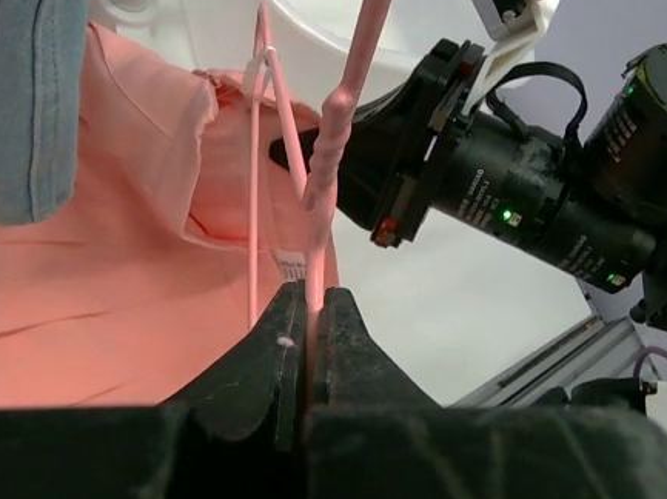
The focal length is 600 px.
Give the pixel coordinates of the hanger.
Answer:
[368, 22]

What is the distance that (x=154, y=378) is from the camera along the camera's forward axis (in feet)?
1.311

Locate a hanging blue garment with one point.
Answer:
(16, 37)

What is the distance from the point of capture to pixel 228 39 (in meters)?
0.475

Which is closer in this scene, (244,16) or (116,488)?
(116,488)

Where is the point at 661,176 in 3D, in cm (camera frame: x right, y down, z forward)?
(12.9, -2.9, 23.3)

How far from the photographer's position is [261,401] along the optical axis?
0.257 ft

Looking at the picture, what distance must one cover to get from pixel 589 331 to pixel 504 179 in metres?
0.533

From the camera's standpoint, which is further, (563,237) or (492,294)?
(492,294)

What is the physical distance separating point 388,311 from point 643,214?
32.0 centimetres

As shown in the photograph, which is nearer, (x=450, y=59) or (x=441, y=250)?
(x=450, y=59)

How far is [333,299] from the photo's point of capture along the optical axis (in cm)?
12.9

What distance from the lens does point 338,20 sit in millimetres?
676

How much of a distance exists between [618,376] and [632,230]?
1.702 ft

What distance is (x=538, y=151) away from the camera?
11.15 inches

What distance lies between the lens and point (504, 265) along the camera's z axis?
2.257 ft

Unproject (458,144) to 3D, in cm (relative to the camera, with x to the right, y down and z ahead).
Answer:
(5.6, -4.7, 26.8)

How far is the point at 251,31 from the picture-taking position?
1.457 feet

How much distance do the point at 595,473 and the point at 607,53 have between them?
2.602 ft
